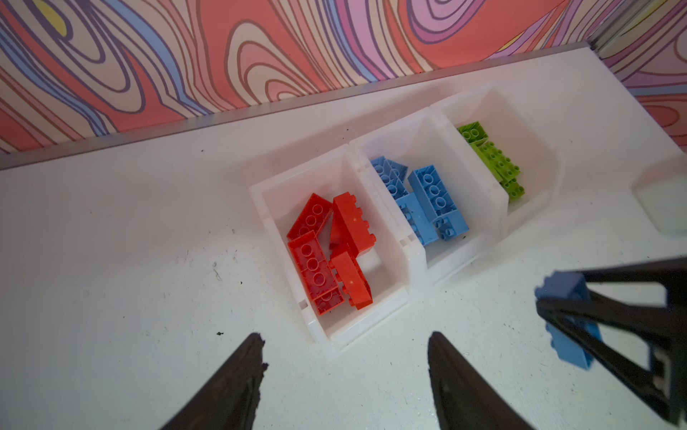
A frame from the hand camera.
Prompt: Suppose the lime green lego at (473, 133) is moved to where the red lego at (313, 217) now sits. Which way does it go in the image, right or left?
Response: Left.

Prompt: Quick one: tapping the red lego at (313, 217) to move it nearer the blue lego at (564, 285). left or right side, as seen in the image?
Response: Left.

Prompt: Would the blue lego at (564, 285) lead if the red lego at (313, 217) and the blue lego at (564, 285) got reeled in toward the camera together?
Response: Yes.

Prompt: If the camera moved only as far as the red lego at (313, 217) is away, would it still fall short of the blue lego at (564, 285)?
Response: No.

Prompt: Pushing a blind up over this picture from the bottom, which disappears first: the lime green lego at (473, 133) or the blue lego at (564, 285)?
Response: The blue lego.

